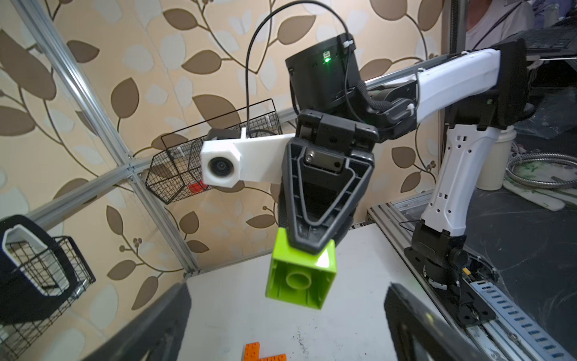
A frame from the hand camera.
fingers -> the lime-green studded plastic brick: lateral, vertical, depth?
Right by 0.7 cm; up by 0.3 cm; forward by 0.8 cm
